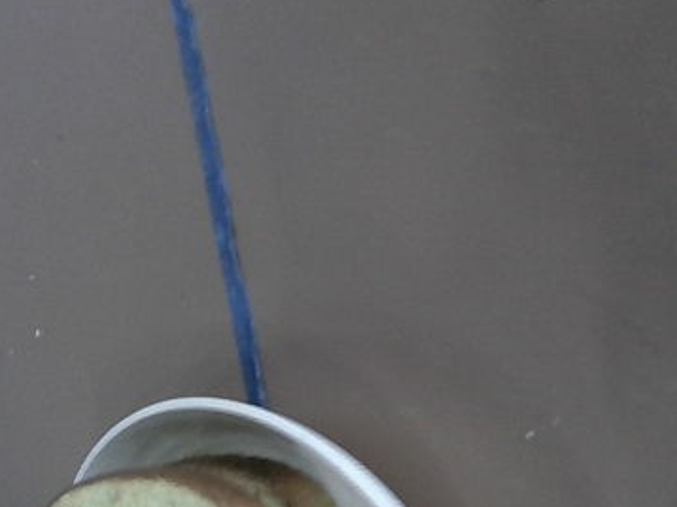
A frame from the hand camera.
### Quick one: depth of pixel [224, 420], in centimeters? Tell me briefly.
Seen from the camera, pixel [224, 420] lies at a depth of 28.7 centimeters.

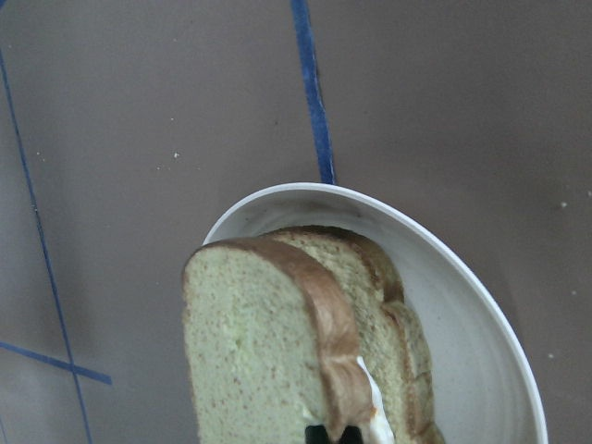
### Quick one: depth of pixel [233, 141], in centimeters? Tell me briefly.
Seen from the camera, pixel [233, 141] lies at a depth of 26.0 centimeters.

